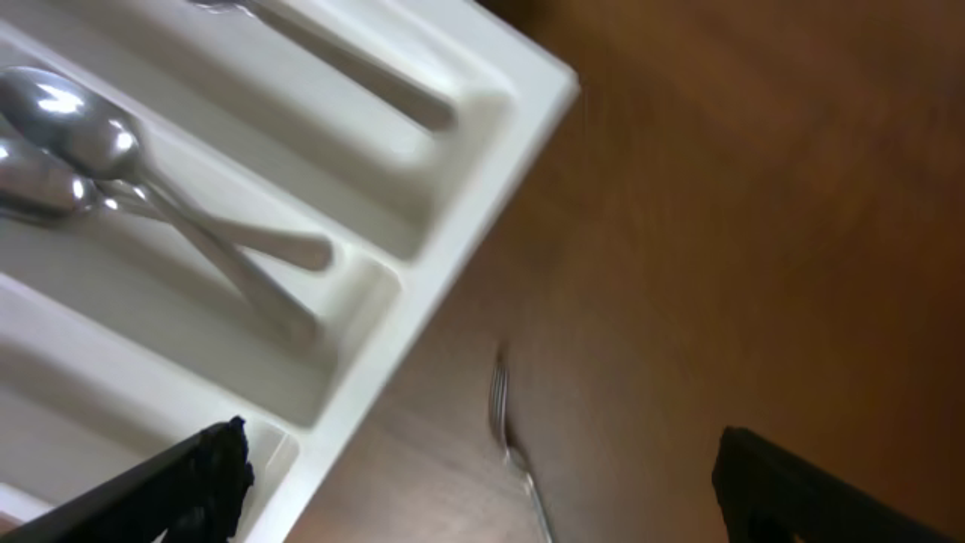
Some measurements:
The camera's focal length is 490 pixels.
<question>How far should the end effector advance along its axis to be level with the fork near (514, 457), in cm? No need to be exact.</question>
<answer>Roughly 16 cm</answer>
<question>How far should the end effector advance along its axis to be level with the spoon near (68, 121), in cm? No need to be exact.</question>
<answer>Roughly 18 cm</answer>
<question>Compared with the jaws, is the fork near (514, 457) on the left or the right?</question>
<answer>Right</answer>
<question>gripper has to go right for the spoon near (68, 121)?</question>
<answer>Nope</answer>
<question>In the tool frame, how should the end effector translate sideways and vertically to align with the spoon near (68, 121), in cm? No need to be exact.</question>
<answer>Left by 21 cm, then up by 4 cm</answer>
